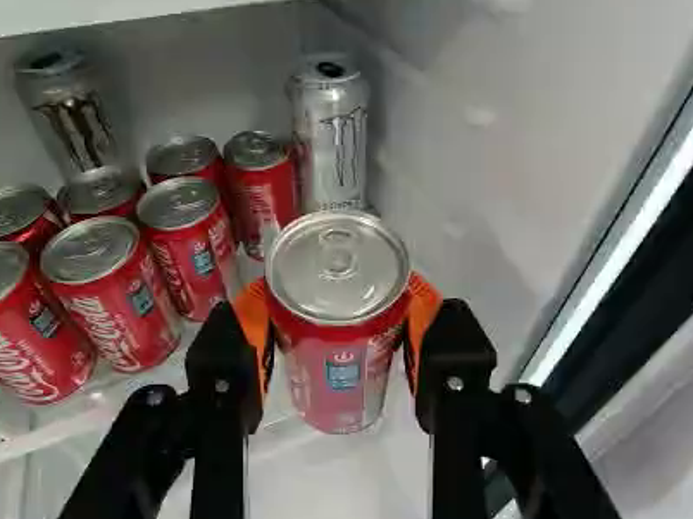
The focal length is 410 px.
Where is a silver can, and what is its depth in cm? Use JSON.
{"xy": [328, 88], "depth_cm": 29.3}
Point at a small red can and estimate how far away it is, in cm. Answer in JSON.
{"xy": [259, 164], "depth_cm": 30.9}
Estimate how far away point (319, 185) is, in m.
0.340
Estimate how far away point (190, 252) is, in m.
0.274
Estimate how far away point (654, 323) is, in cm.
18.5
